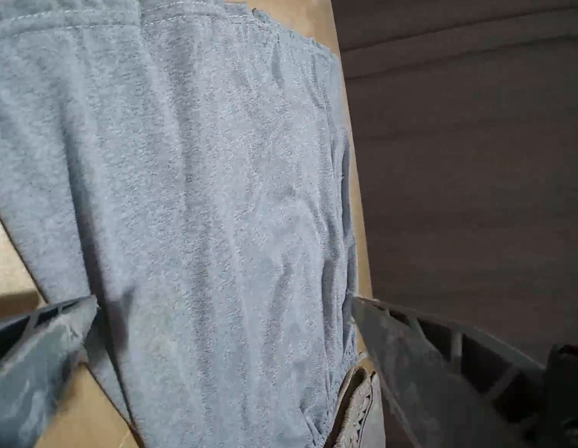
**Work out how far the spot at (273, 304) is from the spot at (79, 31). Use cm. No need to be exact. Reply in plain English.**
The distance is about 23 cm.

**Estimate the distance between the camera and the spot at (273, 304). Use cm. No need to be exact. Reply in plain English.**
30 cm or so.

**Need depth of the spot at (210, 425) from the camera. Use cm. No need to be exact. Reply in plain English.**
That's 21 cm.

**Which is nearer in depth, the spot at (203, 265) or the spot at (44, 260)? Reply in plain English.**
That would be the spot at (44, 260).

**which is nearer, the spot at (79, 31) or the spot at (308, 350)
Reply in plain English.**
Going with the spot at (79, 31).

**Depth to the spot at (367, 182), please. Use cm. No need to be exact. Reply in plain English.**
Approximately 115 cm.

